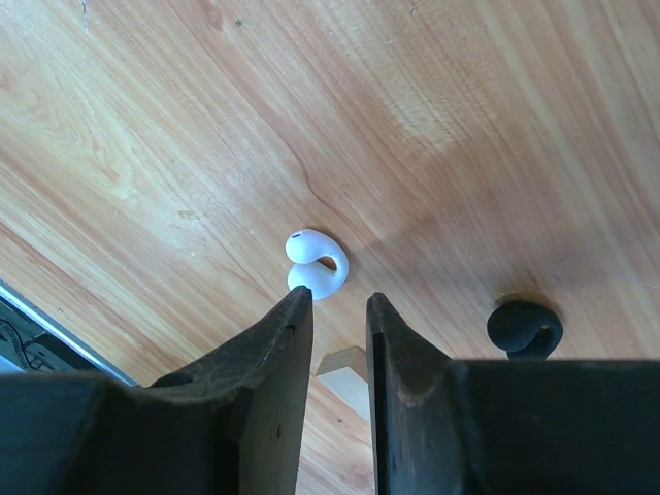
1. The spot at pixel (107, 297) vs the spot at pixel (126, 81): how much deeper into the scene is the first (inches)? Tell me briefly.
4.2 inches farther.
2. The spot at pixel (213, 56) vs the spot at pixel (390, 328): how much deeper into the scene is the first (inches)? Tell me briefly.
1.0 inches farther.
3. The spot at pixel (295, 273) vs the spot at pixel (154, 94): how much deeper into the scene is the first (inches)? Tell me briefly.
0.9 inches farther.
4. how far the spot at pixel (475, 351) from the spot at pixel (107, 297)
Measure in inches. Tell me briefly.
Best guess: 7.9 inches.
5. Depth of the spot at pixel (475, 351) from the viewer (inches)? Tell me briefly.
Estimated at 6.8 inches.
